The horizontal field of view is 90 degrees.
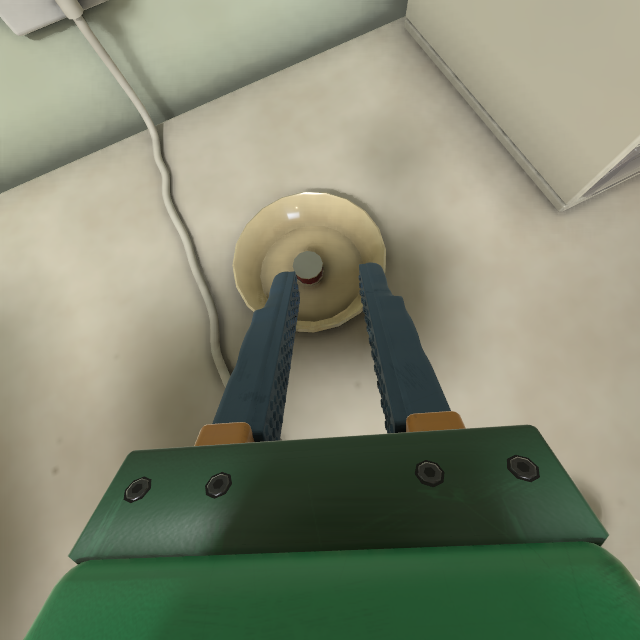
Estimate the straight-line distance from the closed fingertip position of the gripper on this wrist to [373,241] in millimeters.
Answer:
63

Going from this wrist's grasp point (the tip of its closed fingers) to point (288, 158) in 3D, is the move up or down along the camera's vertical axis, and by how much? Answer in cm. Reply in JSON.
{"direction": "up", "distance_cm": 11.1}

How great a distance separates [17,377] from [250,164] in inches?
9.14

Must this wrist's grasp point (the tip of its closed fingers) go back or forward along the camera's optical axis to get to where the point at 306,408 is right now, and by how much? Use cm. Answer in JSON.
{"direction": "forward", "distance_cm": 3.9}

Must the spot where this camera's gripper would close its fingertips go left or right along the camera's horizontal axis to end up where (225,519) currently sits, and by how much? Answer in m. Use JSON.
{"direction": "left", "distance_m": 0.020}

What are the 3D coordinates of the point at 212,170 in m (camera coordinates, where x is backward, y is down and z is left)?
(-0.263, -0.122, 0.088)

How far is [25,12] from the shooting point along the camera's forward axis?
197mm

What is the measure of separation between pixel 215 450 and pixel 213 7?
0.32 meters

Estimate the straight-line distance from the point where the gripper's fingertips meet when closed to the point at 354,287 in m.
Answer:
0.06

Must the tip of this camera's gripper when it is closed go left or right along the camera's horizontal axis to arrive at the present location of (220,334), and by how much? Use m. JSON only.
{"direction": "left", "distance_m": 0.074}

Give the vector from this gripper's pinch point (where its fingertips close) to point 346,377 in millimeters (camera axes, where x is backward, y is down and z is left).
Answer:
(-42, 57, -13)

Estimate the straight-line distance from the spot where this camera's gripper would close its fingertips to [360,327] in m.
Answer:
0.06

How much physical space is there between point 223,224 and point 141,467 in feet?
0.71

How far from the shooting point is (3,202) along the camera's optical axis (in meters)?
0.27

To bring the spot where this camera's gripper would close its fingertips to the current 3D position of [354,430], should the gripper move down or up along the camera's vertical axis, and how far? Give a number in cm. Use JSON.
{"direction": "down", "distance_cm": 8.9}

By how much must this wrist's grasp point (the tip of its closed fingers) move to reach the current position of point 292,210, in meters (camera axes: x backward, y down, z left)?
(-0.060, -0.058, 0.024)

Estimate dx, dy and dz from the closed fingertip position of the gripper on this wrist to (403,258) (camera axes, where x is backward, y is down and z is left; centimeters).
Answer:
(-6.2, -2.4, -5.5)

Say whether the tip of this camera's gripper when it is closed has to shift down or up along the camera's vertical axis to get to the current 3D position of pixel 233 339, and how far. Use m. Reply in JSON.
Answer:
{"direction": "down", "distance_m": 0.033}

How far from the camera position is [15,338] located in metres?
0.23

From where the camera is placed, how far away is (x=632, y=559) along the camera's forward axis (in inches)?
6.77
